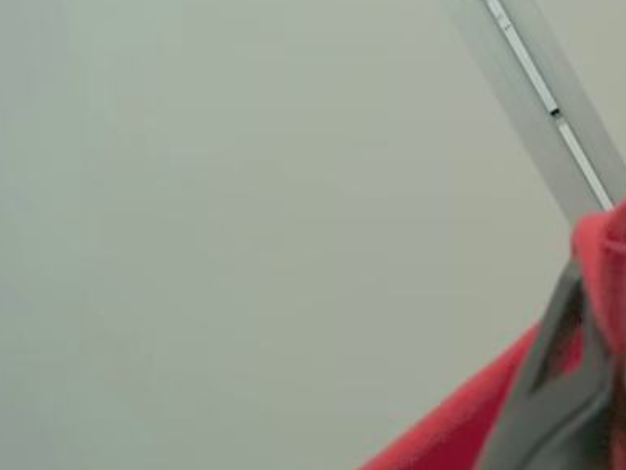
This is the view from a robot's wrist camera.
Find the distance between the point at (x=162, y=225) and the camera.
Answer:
87.0 centimetres
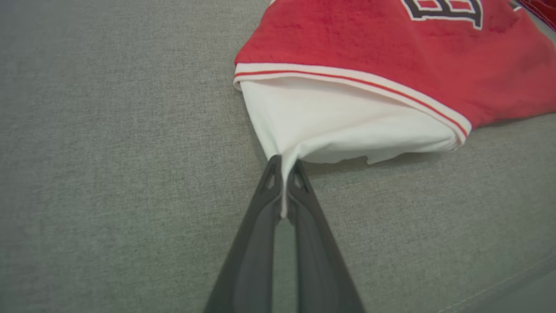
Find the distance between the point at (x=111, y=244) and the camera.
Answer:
10.2 centimetres
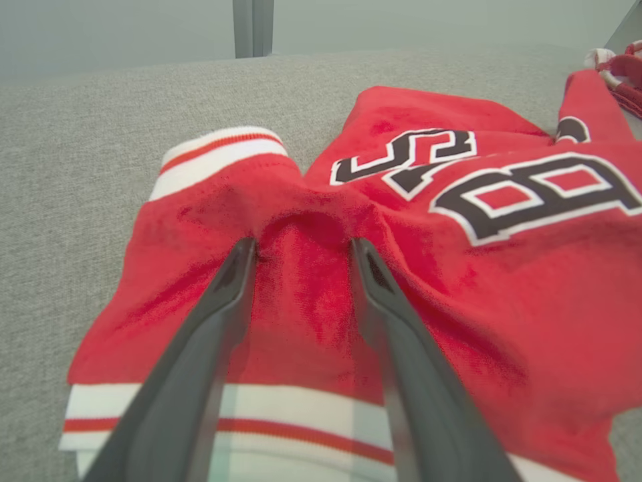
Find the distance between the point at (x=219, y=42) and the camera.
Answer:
50.1 centimetres
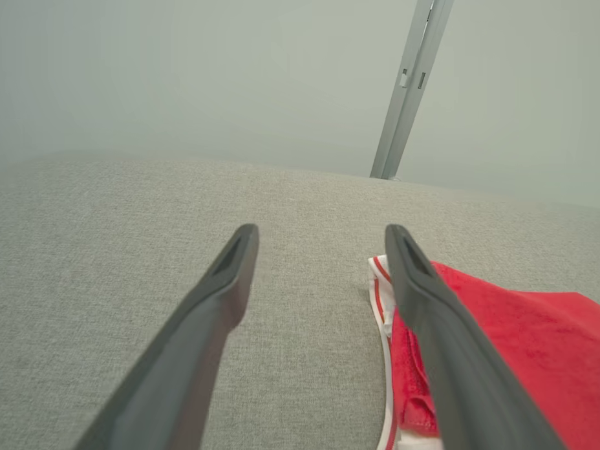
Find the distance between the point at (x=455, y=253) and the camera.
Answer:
32.4 centimetres
